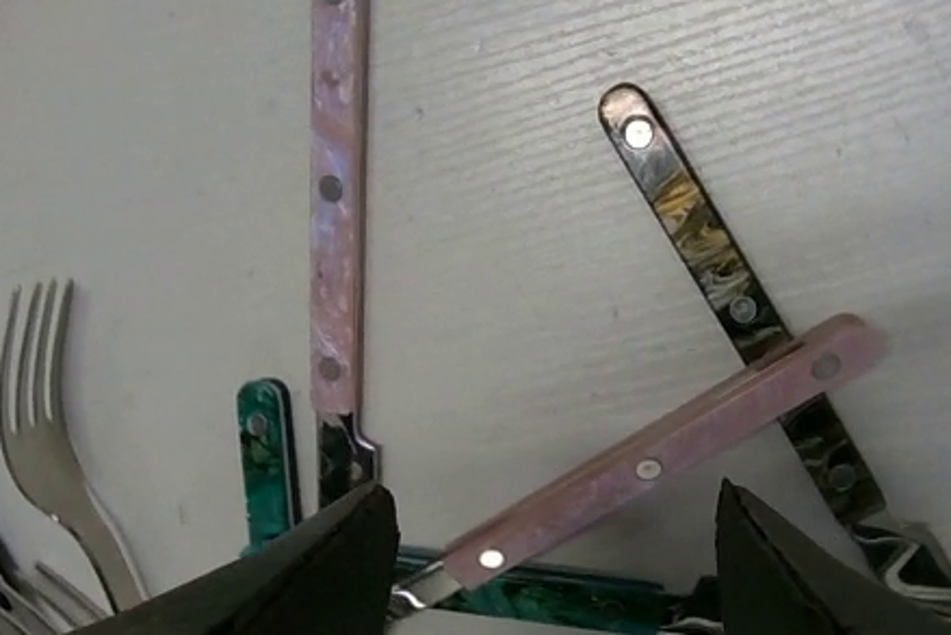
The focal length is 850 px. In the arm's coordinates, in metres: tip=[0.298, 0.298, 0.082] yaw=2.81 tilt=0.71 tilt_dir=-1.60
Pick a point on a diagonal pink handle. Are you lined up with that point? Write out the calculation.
Diagonal pink handle: pixel (657, 462)
Spot straight below the gripper: (634, 424)
Error right in the image ≈ 0.007 m
Error up in the image ≈ -0.006 m
Image right, in the arm's axes = (cos(yaw), sin(yaw)) = (cos(2.81), sin(2.81)) = (-0.946, 0.326)
Image up, in the arm's axes = (-sin(yaw), cos(yaw)) = (-0.326, -0.946)
Move = error right · image right + error up · image up = 0.007 · (-0.946, 0.326) + (-0.006) · (-0.326, -0.946) = (-0.005, 0.008) m
Target = tip + move = (0.298, 0.298) + (-0.005, 0.008) = (0.293, 0.306) m
Distance to move = √((-0.005)² + 0.008²) = 0.009 m
Lined up (within 0.02 m)? 0.009 < 0.02, so yes
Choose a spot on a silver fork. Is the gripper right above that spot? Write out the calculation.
Silver fork: pixel (50, 425)
Spot straight below the gripper: (634, 424)
Error right in the image ≈ -0.178 m
Error up in the image ≈ -0.011 m
Image right, in the arm's axes = (cos(yaw), sin(yaw)) = (cos(2.81), sin(2.81)) = (-0.946, 0.326)
Image up, in the arm's axes = (-sin(yaw), cos(yaw)) = (-0.326, -0.946)
Move = error right · image right + error up · image up = -0.178 · (-0.946, 0.326) + (-0.011) · (-0.326, -0.946) = (0.172, -0.048) m
Target = tip + move = (0.298, 0.298) + (0.172, -0.048) = (0.470, 0.250) m
Distance to move = √(0.172² + (-0.048)²) = 0.179 m
Lined up (within 0.02 m)? 0.179 ≥ 0.02, so no
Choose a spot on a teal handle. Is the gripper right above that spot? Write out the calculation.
Teal handle: pixel (551, 599)
Spot straight below the gripper: (634, 424)
Error right in the image ≈ -0.020 m
Error up in the image ≈ -0.046 m
Image right, in the arm's axes = (cos(yaw), sin(yaw)) = (cos(2.81), sin(2.81)) = (-0.946, 0.326)
Image up, in the arm's axes = (-sin(yaw), cos(yaw)) = (-0.326, -0.946)
Move = error right · image right + error up · image up = -0.020 · (-0.946, 0.326) + (-0.046) · (-0.326, -0.946) = (0.034, 0.037) m
Target = tip + move = (0.298, 0.298) + (0.034, 0.037) = (0.332, 0.335) m
Distance to move = √(0.034² + 0.037²) = 0.050 m
Lined up (within 0.02 m)? 0.050 ≥ 0.02, so no
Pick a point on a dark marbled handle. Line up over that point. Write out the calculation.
Dark marbled handle: pixel (711, 256)
Spot straight below the gripper: (634, 424)
Error right in the image ≈ 0.018 m
Error up in the image ≈ 0.042 m
Image right, in the arm's axes = (cos(yaw), sin(yaw)) = (cos(2.81), sin(2.81)) = (-0.946, 0.326)
Image up, in the arm's axes = (-sin(yaw), cos(yaw)) = (-0.326, -0.946)
Move = error right · image right + error up · image up = 0.018 · (-0.946, 0.326) + 0.042 · (-0.326, -0.946) = (-0.031, -0.034) m
Target = tip + move = (0.298, 0.298) + (-0.031, -0.034) = (0.267, 0.264) m
Distance to move = √((-0.031)² + (-0.034)²) = 0.046 m
Lined up already (within 0.02 m)? 0.046 ≥ 0.02, so no
